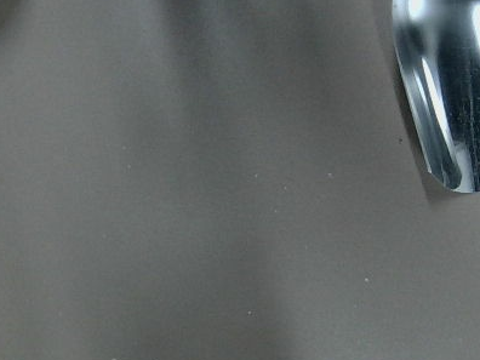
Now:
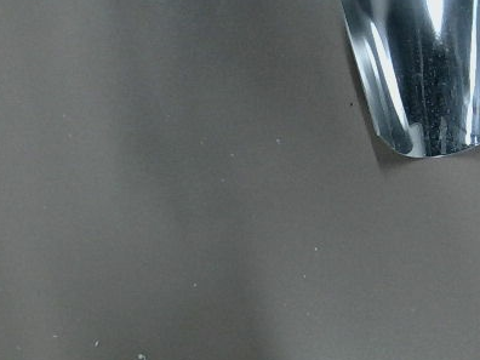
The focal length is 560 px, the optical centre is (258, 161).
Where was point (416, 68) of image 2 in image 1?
[464, 106]
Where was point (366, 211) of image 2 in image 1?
[414, 243]
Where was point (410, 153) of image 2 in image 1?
[458, 188]
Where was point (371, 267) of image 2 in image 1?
[419, 298]
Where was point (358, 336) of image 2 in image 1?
out of view
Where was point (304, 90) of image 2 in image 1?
[354, 125]
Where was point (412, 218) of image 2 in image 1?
[460, 251]
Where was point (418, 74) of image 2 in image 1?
[467, 112]
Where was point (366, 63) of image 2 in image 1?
[417, 98]
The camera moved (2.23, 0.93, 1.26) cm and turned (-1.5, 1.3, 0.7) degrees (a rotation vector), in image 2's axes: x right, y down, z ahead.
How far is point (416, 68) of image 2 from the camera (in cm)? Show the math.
Same point in image 1: (464, 106)
Lens distortion: small
Corrected for the turn = (464, 106) rotated by (1.5, -1.3, -0.7) degrees = (450, 89)
Shift in x = 450 - 416 = 34 px
Pixels from centre = 450 - 258 = 192 px
Depth = (focal length · move right - pixels from centre · move ahead) / shift = (560 · 2.23 - 192 · 1.26) / 34 = (1248.8 - 241.92) / 34 = 1006.88 / 34 = 29.6 cm
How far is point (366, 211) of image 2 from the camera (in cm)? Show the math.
Same point in image 1: (414, 243)
Lens distortion: small
Corrected for the turn = (414, 243) rotated by (1.5, -1.3, -0.7) degrees = (401, 226)
Shift in x = 401 - 366 = 35 px
Pixels from centre = 401 - 258 = 143 px
Depth = (focal length · move right - pixels from centre · move ahead) / shift = (560 · 2.23 - 143 · 1.26) / 35 = (1248.8 - 180.18) / 35 = 1068.62 / 35 = 30.5 cm
